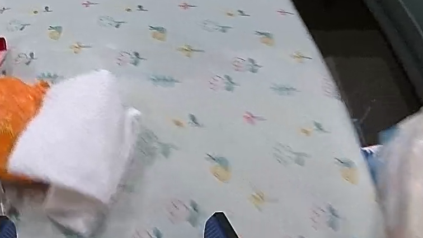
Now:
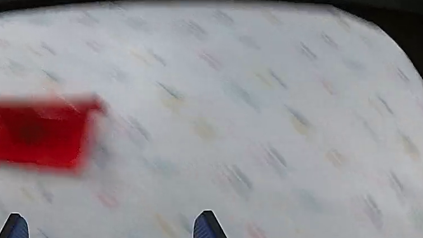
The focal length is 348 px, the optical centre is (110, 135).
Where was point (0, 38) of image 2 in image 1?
out of view
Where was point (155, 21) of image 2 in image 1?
out of view
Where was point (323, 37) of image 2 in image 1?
out of view
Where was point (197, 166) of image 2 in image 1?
[77, 72]
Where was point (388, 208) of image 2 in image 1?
[249, 82]
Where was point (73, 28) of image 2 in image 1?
out of view
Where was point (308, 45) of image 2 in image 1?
out of view
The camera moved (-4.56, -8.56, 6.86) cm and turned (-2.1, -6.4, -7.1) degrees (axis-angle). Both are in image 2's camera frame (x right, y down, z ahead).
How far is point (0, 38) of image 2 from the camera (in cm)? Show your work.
Same point in image 1: out of view, so can't triangulate
Estimated depth ~ 32.4 cm
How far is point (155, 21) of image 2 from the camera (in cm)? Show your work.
Same point in image 1: out of view, so can't triangulate
Estimated depth ~ 29.5 cm
